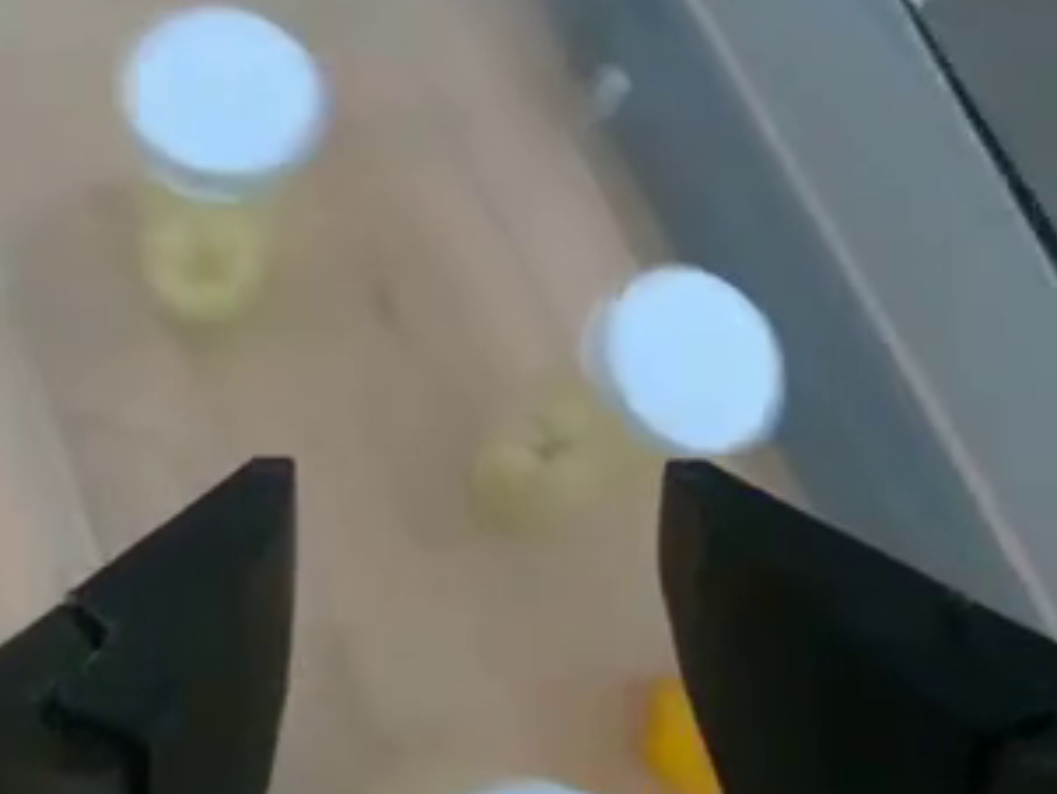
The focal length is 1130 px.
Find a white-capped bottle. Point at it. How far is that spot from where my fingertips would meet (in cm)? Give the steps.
Where the fingertips would meet: pixel (496, 496), depth ~ 10.9 cm
White-capped bottle: pixel (225, 96), depth ~ 15.7 cm
Ahead = object depth - fingertip depth = 15.7 - 10.9 = 4.8 cm
Right of the fingertips ~ -3.3 cm
Down from the fingertips ~ -4.7 cm
Total distance = sqrt(ahead**2 + right**2 + down**2) = sqrt(4.8**2 + (-3.3)**2 + (-4.7)**2) = 7.5 cm
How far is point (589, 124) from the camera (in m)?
0.25
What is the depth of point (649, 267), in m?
0.24
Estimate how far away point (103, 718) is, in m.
0.06
